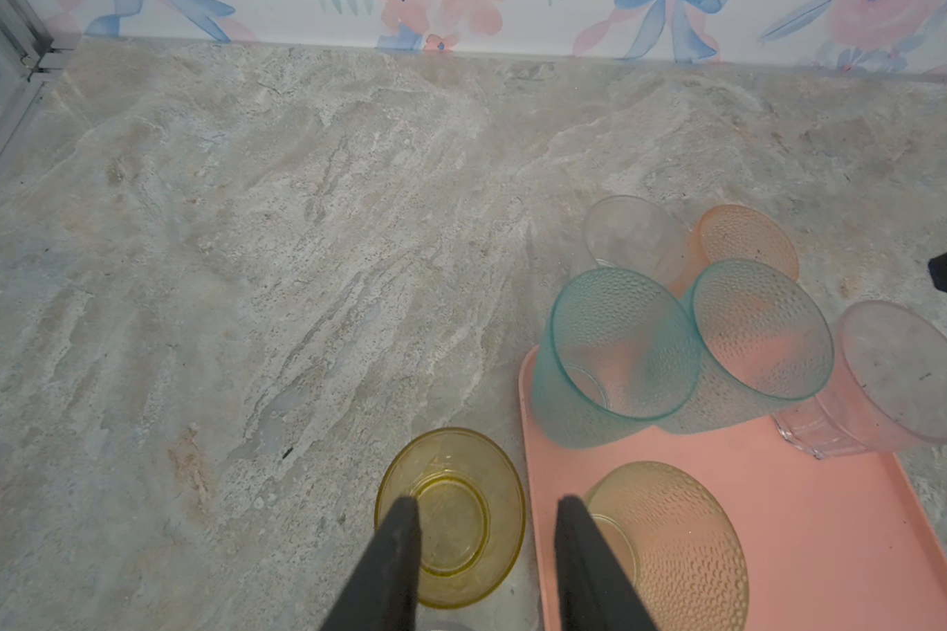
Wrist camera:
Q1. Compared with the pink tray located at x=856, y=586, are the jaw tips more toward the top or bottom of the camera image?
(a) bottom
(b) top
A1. (b) top

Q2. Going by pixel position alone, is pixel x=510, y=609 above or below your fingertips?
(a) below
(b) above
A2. (a) below

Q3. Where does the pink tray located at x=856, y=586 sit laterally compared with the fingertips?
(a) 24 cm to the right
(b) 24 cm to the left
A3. (a) 24 cm to the right

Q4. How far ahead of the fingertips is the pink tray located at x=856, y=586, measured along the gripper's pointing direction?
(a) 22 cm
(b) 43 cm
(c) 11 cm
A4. (c) 11 cm

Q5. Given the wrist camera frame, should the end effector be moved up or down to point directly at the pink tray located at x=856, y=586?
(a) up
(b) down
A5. (b) down

